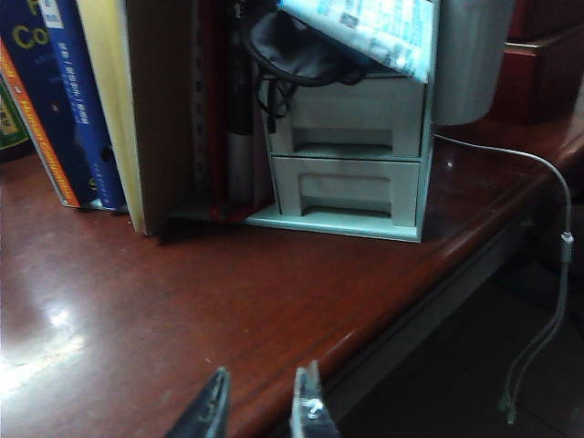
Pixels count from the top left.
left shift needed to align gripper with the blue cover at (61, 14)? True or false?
True.
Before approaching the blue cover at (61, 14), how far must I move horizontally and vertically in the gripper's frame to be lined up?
Left: 6.6 inches and up: 2.0 inches.
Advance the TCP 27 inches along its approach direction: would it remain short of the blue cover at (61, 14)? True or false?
False.
